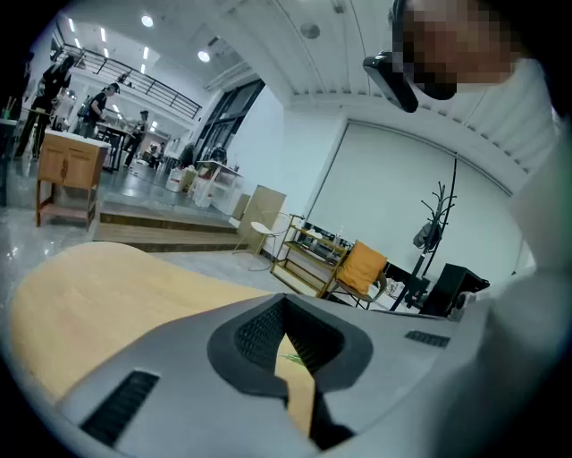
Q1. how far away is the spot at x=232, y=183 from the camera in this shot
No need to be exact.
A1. 86 in.

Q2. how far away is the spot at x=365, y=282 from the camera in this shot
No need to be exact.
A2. 47 in.

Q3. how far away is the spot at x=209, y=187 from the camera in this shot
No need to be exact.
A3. 78 in.

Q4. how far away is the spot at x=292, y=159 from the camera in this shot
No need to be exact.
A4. 78 in.

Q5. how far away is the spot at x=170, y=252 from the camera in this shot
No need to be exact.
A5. 42 in.

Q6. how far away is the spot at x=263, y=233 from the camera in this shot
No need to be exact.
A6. 61 in.

